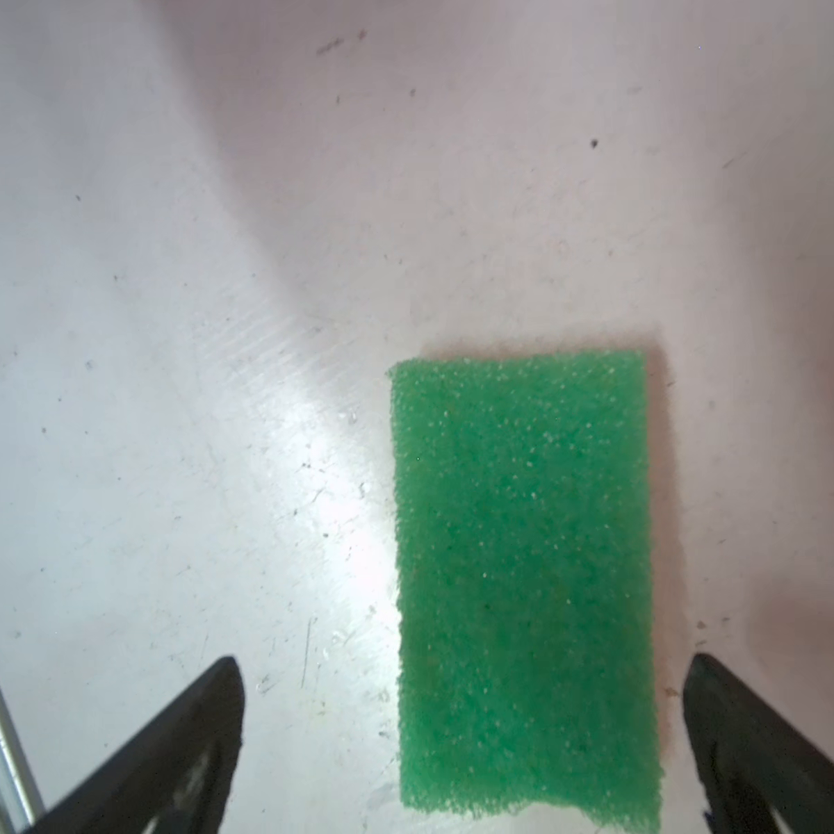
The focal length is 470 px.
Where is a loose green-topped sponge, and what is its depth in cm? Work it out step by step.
Position in the image: (527, 577)
Opposite edges: (397, 597), (651, 591)
Size in pixels = sqrt((651 - 397)**2 + (597 - 591)**2) = 254 px
Physical size ~ 7.6 cm
Depth = focal length * physical size / size in pixels = 470 * 7.6 / 254 = 14.1 cm
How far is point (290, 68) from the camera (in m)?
0.158
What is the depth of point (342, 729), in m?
0.154
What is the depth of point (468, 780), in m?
0.142
